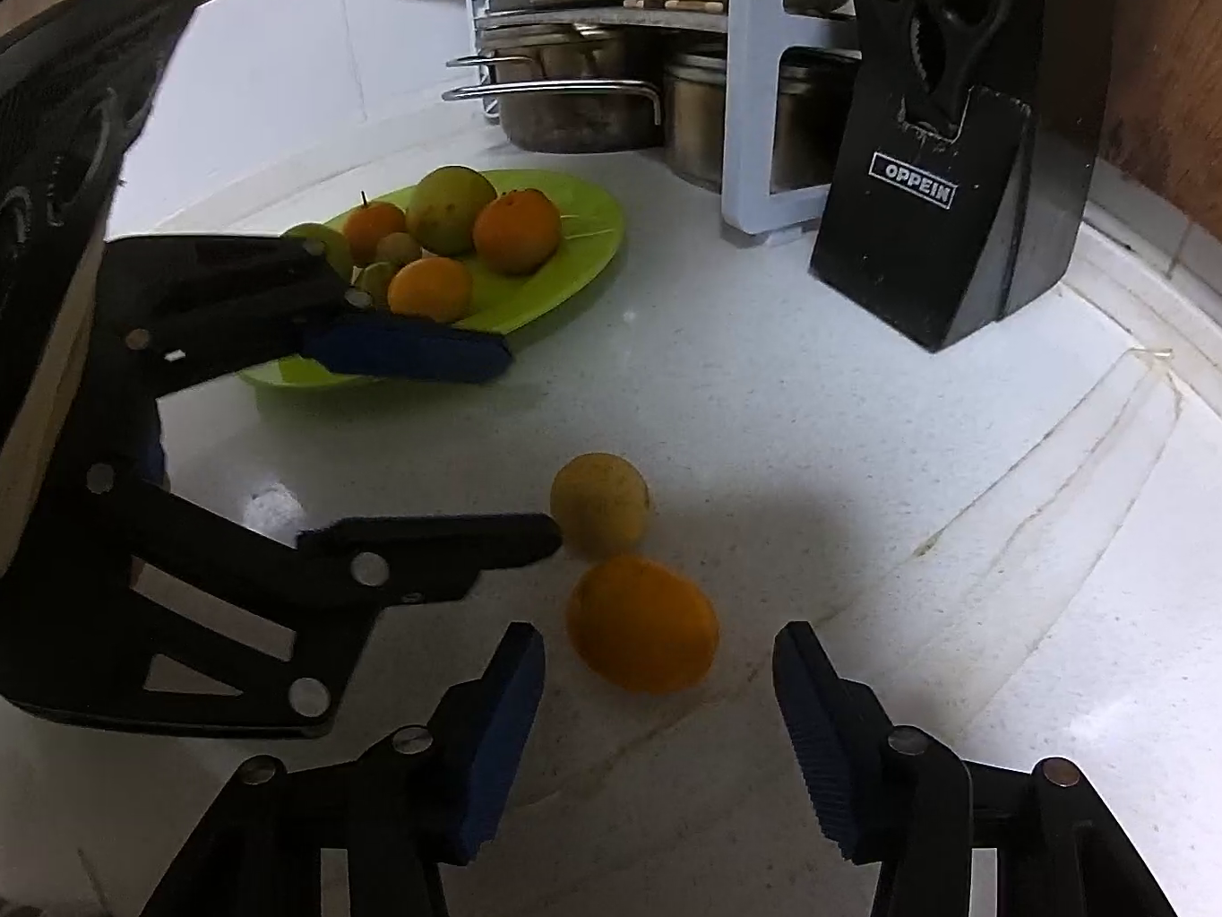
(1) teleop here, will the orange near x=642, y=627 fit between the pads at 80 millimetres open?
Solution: Yes
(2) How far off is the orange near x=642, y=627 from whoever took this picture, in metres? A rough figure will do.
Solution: 0.12 metres
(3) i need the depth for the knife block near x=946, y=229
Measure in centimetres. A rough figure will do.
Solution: 18 centimetres
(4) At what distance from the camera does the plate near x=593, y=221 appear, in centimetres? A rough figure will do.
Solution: 26 centimetres
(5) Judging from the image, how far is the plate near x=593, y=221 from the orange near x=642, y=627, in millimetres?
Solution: 221 millimetres
